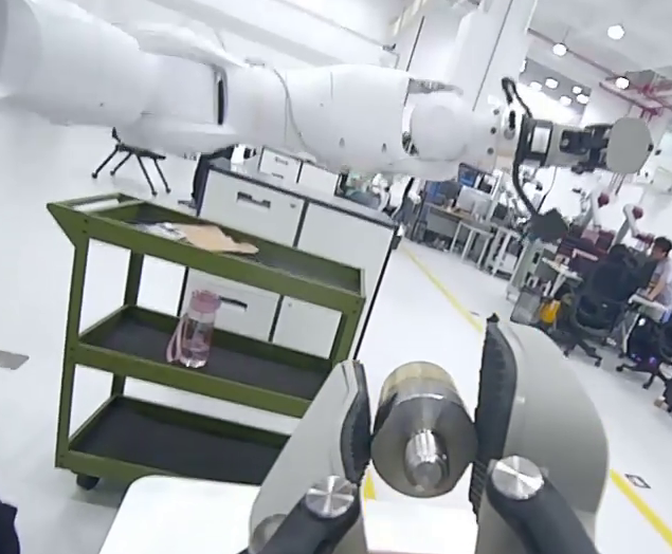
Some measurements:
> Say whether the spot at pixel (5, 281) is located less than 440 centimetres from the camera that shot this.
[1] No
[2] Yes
[2] Yes
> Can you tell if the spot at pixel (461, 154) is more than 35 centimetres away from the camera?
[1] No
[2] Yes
[2] Yes
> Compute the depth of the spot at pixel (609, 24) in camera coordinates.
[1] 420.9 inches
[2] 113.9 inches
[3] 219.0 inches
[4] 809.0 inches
[3] 219.0 inches
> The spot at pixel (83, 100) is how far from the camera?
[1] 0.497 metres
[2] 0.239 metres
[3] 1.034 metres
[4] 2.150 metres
[1] 0.497 metres
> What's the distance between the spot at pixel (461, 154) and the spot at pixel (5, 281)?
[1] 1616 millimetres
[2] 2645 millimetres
[2] 2645 millimetres
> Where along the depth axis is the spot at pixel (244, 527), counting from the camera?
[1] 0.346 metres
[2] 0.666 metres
[2] 0.666 metres
